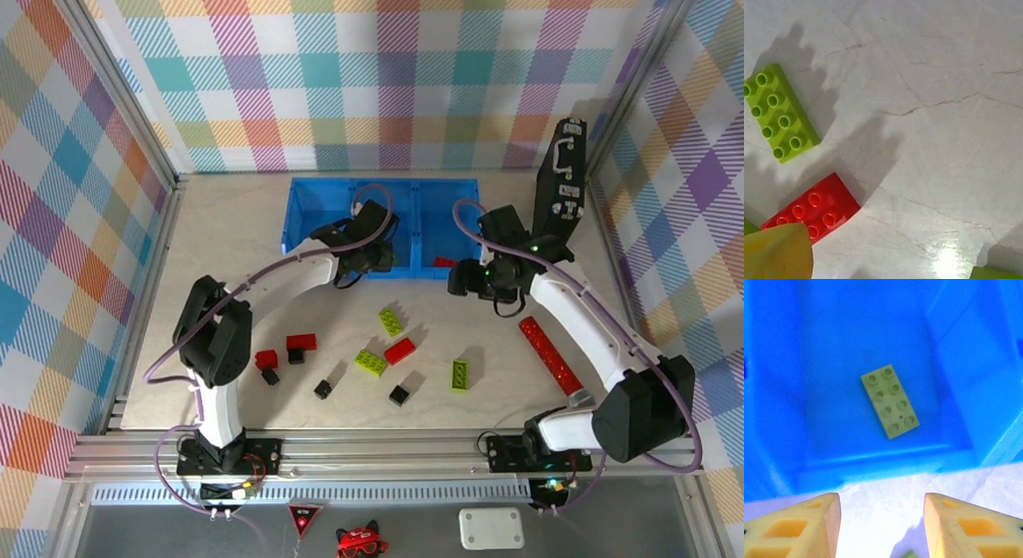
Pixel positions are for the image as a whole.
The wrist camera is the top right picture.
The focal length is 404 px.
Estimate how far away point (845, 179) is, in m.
0.277
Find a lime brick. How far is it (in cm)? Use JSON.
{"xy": [778, 112], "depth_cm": 27.2}
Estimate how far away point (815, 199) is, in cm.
26.0
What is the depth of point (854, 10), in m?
0.259
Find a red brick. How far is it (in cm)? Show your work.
Position in the image: (816, 209)
Edge pixels: (797, 197), (825, 236)
Size in the image = √((825 − 797)² + (236 − 197)²) = 48 px
Actual size ≈ 3.2 cm
Distance from the camera = focal length × actual size / size in the image = 404 × 3.2 / 48 = 26.9 cm
